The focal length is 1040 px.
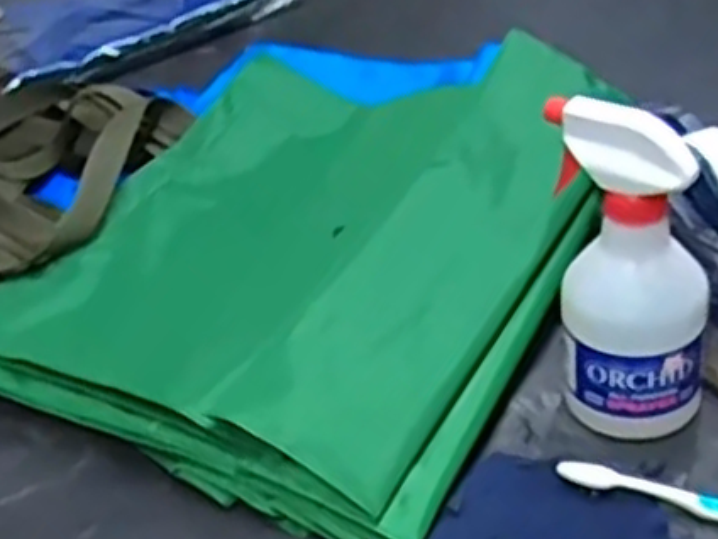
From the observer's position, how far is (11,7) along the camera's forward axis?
3.929ft

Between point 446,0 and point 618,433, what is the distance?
0.708 metres

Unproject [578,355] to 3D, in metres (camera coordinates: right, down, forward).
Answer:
(0.122, 0.048, 0.577)

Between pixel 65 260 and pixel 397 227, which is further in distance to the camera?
pixel 65 260

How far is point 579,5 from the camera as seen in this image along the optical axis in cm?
106.0

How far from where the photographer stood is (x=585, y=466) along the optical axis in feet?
1.831

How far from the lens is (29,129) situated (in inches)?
35.89

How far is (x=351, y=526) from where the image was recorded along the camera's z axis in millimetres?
544

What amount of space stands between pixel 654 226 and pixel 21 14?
87.7 cm

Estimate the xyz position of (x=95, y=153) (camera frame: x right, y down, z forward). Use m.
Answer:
(-0.207, -0.091, 0.823)

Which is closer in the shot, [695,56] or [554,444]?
[554,444]

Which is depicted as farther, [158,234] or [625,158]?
[158,234]

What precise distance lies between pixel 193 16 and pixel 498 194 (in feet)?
1.886

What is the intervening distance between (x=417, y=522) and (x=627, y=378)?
5.49 inches

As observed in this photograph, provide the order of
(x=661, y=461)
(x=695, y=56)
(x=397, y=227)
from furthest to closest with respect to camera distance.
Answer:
1. (x=695, y=56)
2. (x=397, y=227)
3. (x=661, y=461)

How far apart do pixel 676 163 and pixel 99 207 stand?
0.443 metres

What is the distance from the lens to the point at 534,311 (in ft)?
2.030

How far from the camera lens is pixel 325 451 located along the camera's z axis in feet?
1.810

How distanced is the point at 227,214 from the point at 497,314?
27.3cm

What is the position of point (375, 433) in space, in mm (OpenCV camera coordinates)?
(9, 88, 561)

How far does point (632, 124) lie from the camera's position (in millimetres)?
514

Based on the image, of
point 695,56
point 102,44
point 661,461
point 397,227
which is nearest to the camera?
point 661,461

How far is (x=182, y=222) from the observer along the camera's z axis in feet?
2.620
